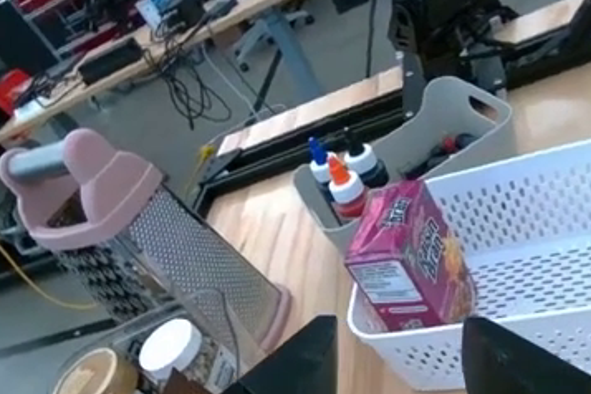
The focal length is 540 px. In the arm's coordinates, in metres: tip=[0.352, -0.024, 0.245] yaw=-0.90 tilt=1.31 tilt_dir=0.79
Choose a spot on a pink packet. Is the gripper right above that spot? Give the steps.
Pink packet: at (408, 255)
Where the gripper would land: below the image
Gap right in the image ≈ -0.026 m
Gap up in the image ≈ 0.184 m
Image right, in the arm's axes = (cos(yaw), sin(yaw)) = (cos(-0.90), sin(-0.90)) = (0.622, -0.783)
Image up, in the arm's axes = (-sin(yaw), cos(yaw)) = (0.783, 0.622)
Move = gap right · image right + gap up · image up = -0.026 · (0.622, -0.783) + 0.184 · (0.783, 0.622) = (0.128, 0.135) m
Goal = tip + move = (0.352, -0.024) + (0.128, 0.135) = (0.480, 0.111) m
Length of the move = √(0.128² + 0.135²) = 0.186 m
Lined up (within 0.02 m)? 0.186 ≥ 0.02, so no
